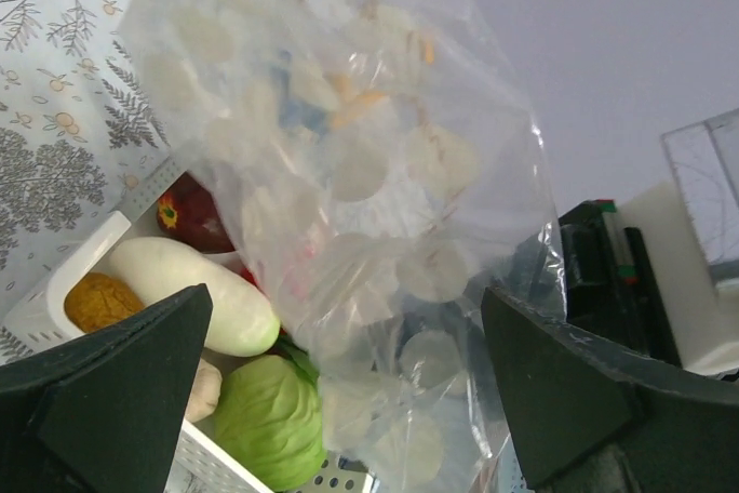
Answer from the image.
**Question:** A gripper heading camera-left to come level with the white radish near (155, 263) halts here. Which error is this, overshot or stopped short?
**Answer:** stopped short

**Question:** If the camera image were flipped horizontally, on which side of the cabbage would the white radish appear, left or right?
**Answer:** right

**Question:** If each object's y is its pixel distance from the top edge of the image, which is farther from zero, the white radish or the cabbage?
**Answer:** the cabbage

